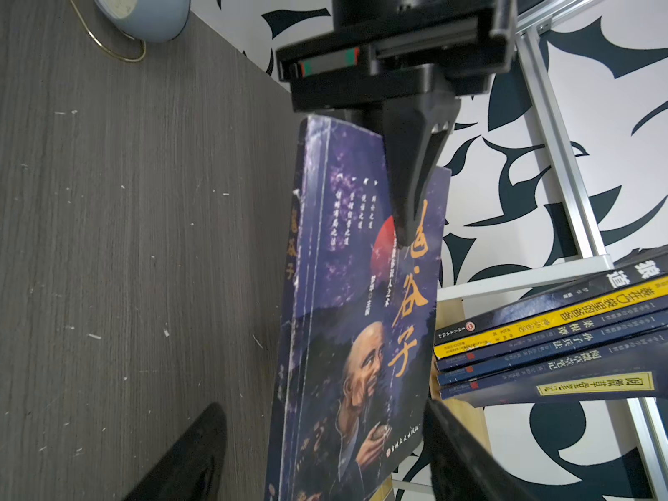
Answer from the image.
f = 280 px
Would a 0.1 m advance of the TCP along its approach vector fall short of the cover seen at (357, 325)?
no
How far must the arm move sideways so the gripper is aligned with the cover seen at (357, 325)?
right by 12 mm
